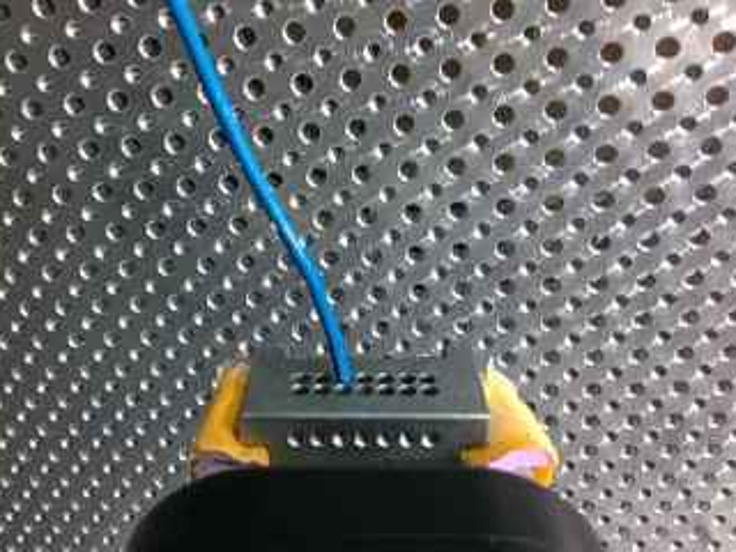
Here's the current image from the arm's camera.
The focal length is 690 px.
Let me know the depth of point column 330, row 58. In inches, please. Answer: 11.1 inches.
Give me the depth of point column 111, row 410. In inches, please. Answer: 15.0 inches.
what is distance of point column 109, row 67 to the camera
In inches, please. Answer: 11.4 inches.
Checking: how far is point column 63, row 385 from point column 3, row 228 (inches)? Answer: 3.7 inches.
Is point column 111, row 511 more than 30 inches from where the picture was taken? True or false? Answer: False.
